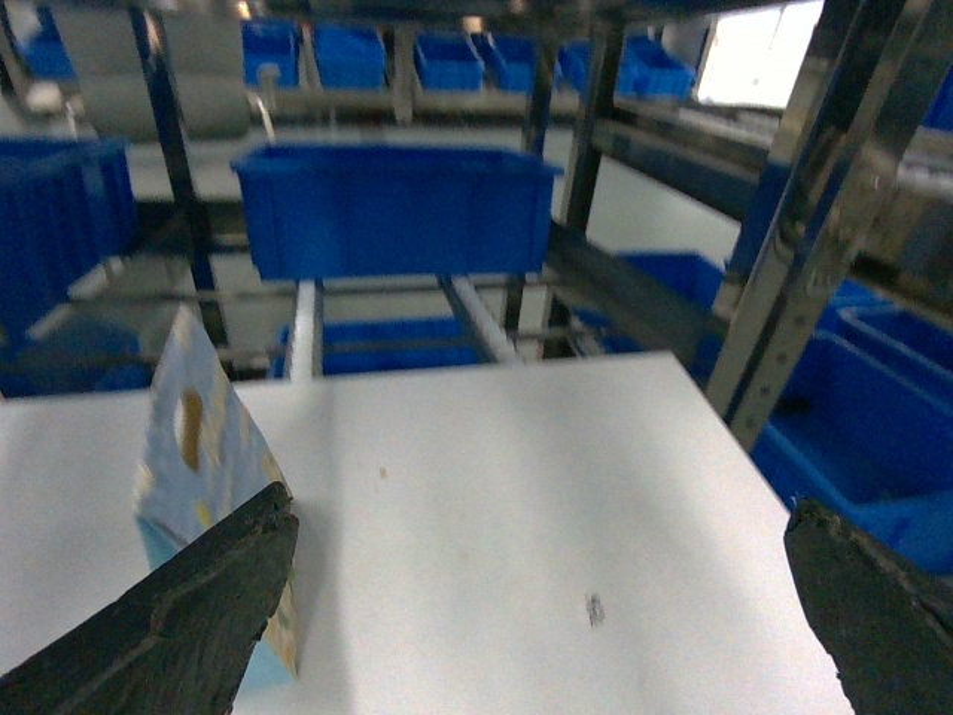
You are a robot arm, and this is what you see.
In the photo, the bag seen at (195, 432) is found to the left of the gripper.
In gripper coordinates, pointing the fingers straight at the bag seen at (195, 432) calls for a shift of 0.14 m to the left and 0.08 m down.
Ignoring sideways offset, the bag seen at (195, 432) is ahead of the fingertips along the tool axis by 0.13 m.
